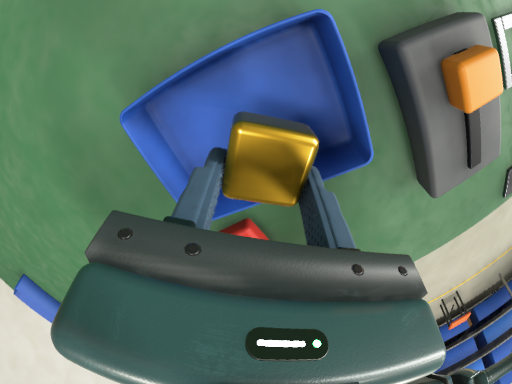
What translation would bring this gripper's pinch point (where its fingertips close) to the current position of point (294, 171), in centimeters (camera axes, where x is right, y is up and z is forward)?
(1.7, -0.4, -2.6)

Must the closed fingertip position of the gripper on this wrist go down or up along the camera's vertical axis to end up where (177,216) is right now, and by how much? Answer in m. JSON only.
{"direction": "down", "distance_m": 0.025}

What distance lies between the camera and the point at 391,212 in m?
0.271

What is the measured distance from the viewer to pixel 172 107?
197mm

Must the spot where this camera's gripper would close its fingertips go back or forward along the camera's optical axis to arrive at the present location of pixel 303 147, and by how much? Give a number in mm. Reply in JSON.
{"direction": "back", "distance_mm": 34}

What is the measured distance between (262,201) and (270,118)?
0.050m

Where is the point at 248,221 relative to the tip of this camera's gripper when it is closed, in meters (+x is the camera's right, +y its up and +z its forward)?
(-0.014, -0.051, 0.117)

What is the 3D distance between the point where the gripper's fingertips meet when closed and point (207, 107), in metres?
0.093

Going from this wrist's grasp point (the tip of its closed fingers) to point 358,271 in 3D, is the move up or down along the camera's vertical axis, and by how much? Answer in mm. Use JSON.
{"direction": "down", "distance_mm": 40}

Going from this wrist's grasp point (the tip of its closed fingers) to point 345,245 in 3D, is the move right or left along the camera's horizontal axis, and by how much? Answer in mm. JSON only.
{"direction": "right", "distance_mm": 34}

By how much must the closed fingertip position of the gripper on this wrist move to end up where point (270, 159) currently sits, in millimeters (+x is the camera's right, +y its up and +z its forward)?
(3, 2, -31)

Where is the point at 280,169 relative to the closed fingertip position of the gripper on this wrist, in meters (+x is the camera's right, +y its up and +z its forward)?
(0.009, -0.003, -0.027)

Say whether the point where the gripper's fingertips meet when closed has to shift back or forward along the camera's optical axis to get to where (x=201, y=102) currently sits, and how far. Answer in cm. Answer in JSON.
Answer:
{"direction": "forward", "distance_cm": 4.3}

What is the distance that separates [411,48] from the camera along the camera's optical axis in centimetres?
12.1

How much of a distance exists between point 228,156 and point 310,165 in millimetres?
46

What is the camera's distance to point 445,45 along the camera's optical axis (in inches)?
4.41

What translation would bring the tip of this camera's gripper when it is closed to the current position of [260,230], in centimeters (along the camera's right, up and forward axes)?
(0.1, -6.4, 13.3)

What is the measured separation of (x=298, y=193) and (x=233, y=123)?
57 millimetres

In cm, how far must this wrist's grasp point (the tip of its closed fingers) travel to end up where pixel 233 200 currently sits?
7.9

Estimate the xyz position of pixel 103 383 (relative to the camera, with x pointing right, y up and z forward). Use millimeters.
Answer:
(-2583, -3244, 2215)
